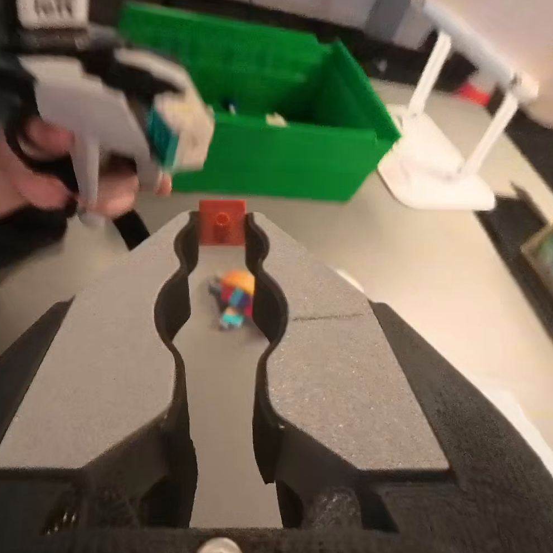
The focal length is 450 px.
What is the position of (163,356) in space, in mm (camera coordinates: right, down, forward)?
(-21, 15, 81)

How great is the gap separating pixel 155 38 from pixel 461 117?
542 millimetres

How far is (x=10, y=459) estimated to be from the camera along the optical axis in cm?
6.2

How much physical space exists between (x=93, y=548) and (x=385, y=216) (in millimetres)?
540

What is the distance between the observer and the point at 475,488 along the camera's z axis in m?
0.067

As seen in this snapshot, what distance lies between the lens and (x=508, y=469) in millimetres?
70

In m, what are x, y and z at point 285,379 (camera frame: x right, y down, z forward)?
(0.001, 0.018, 0.080)

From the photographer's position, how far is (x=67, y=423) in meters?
0.068

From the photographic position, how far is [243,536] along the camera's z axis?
0.054m

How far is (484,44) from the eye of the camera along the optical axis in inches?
20.79

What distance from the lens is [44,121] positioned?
0.565 feet

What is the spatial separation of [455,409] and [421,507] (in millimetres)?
19

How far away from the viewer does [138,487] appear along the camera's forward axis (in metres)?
0.071

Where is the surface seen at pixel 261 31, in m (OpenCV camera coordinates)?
(-0.022, -0.307, 0.549)

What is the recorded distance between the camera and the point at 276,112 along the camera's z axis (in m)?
0.640
